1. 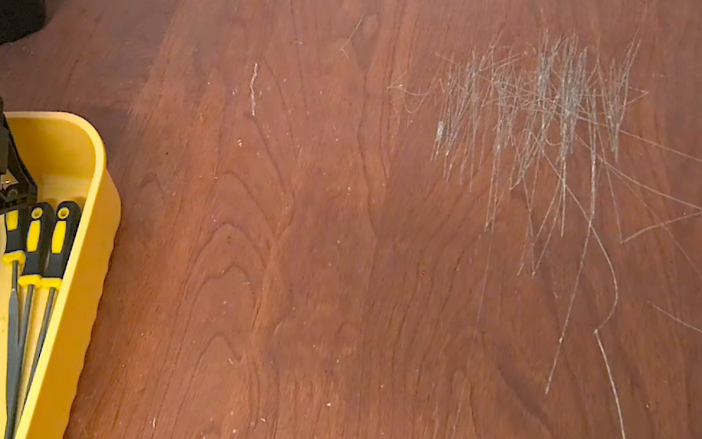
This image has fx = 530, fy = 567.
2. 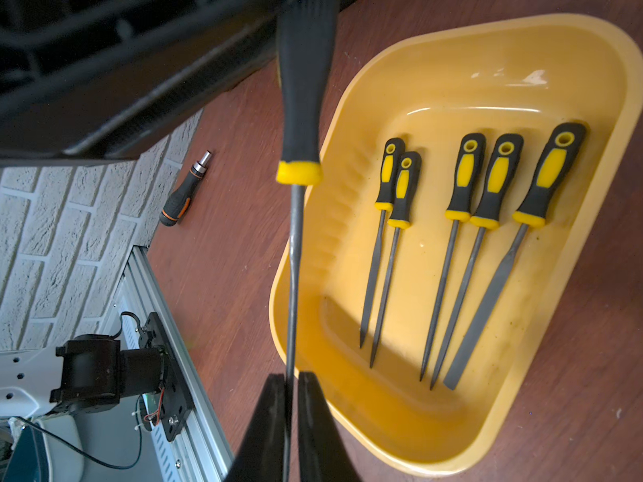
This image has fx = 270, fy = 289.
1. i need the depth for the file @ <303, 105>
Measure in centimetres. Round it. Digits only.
7
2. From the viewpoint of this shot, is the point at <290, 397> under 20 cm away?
yes
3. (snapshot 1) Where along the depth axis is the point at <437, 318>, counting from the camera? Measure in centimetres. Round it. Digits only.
33
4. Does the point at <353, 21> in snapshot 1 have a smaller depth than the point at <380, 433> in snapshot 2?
no
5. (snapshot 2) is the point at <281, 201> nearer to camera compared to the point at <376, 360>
no
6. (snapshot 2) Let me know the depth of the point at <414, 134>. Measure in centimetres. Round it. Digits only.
25
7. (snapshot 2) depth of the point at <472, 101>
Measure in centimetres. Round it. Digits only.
22
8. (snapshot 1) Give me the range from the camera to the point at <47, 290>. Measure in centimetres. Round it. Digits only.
32
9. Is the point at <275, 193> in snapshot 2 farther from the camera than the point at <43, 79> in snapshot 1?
no
